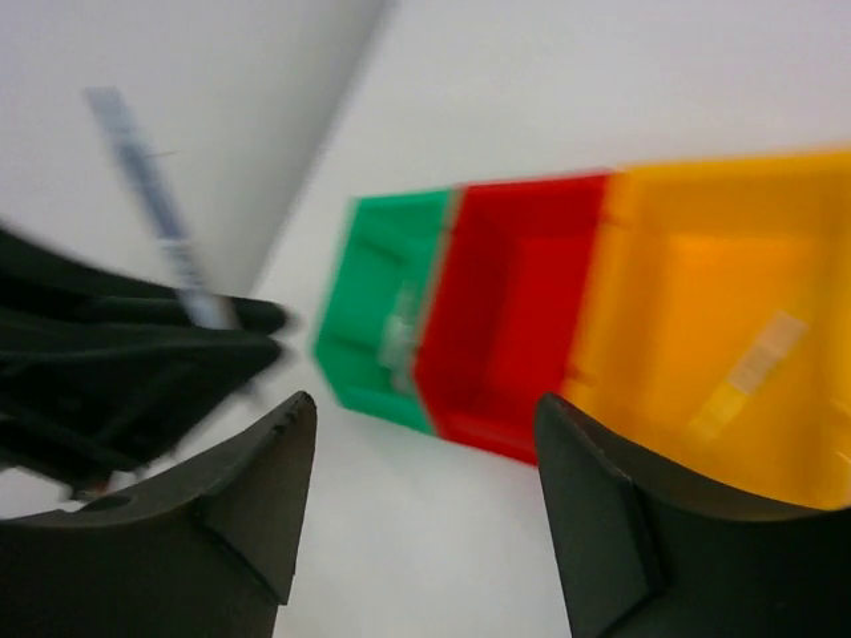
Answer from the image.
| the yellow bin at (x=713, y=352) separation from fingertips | 227 mm |
